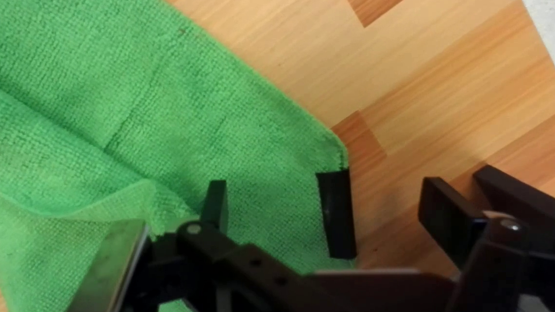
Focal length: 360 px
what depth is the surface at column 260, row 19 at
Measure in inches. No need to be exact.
7in.
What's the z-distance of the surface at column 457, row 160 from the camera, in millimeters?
187mm.
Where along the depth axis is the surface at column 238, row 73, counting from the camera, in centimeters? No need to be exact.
17cm.
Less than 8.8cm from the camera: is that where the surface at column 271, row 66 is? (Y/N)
N.
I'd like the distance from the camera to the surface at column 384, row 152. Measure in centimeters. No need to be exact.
18cm.
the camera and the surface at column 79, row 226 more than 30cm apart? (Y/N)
N.
